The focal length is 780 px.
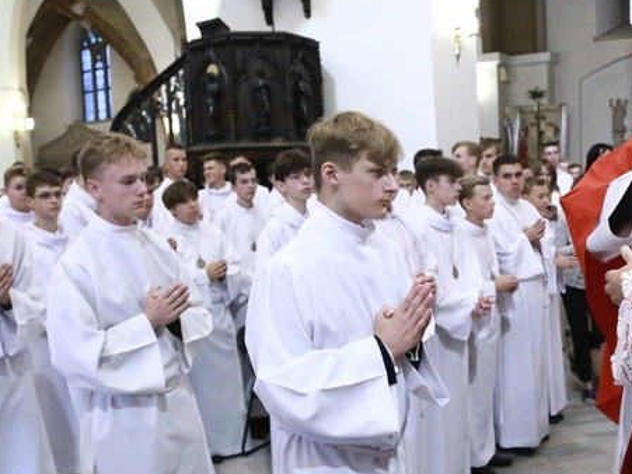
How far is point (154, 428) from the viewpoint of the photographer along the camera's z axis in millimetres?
3031

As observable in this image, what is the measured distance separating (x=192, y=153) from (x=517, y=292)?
459cm

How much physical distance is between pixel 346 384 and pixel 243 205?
468 centimetres

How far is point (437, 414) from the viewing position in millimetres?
4157

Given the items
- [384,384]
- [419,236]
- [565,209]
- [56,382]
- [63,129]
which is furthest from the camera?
[63,129]

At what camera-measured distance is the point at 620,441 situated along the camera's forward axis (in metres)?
2.30

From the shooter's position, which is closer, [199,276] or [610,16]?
[199,276]

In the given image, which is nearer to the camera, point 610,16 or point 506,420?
point 506,420

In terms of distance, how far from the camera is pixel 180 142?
9.87m

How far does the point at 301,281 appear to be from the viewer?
7.33 feet

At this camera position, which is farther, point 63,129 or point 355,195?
point 63,129

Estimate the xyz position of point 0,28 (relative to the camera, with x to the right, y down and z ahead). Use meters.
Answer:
(-5.83, -3.84, 14.78)

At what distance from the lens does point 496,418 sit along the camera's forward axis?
519 cm

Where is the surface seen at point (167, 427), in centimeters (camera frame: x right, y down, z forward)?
(-59, 76, 309)

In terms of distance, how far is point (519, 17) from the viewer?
660 inches

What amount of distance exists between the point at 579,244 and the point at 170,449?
5.79ft

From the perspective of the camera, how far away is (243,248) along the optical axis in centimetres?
635

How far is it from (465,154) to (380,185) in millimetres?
4274

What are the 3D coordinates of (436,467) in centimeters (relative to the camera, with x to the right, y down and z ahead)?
(65, 125, 415)

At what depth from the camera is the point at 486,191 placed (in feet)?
15.9

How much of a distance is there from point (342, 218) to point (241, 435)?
3.63 metres

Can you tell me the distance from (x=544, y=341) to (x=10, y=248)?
3.51m

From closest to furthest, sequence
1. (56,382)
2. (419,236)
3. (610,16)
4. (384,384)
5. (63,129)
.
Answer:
(384,384)
(419,236)
(56,382)
(610,16)
(63,129)
